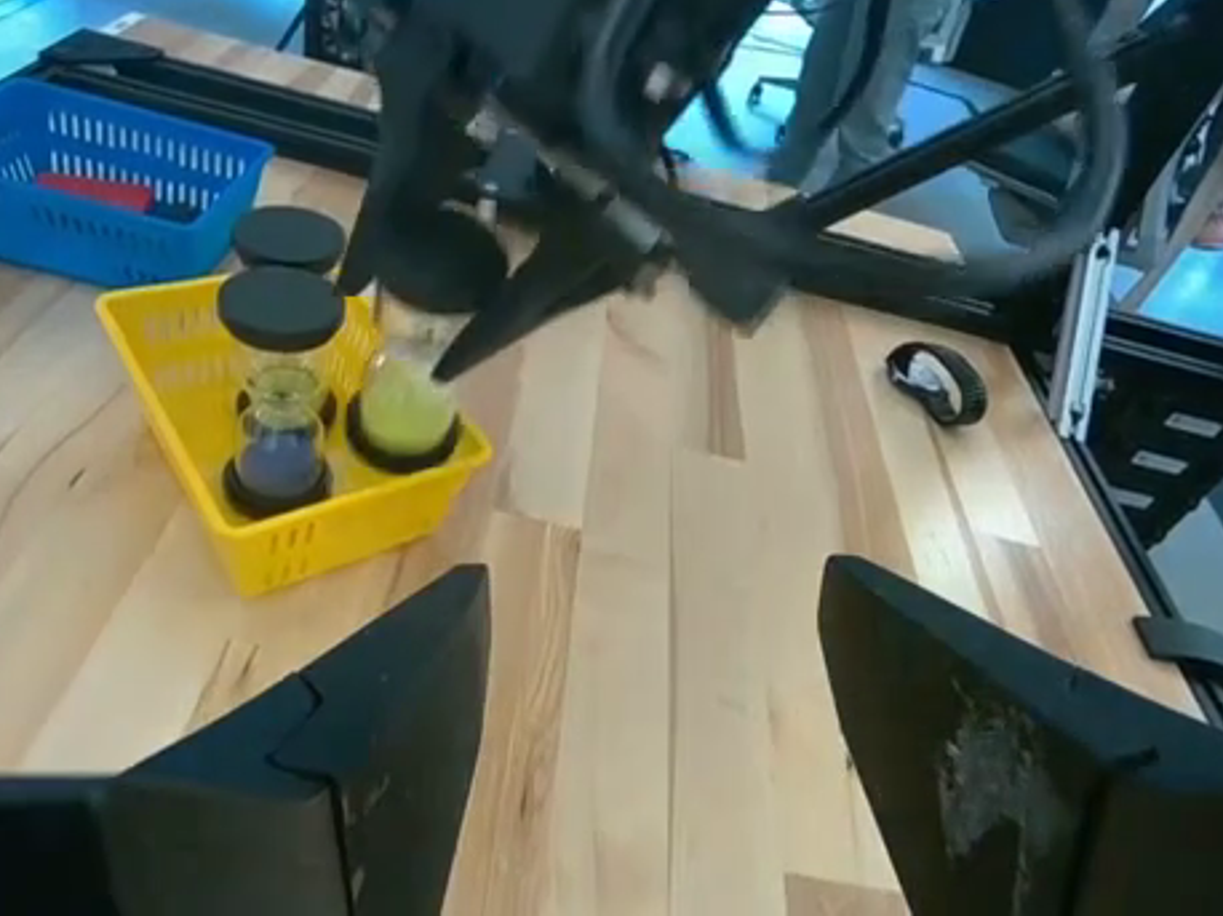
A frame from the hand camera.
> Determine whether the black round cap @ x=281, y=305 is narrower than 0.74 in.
Nope.
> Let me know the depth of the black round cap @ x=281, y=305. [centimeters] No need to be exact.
Depth: 32 cm.
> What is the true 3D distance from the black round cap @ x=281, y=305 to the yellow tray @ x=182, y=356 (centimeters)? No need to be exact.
Looks like 10 cm.
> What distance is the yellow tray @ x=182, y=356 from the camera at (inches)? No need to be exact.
That's 16 in.
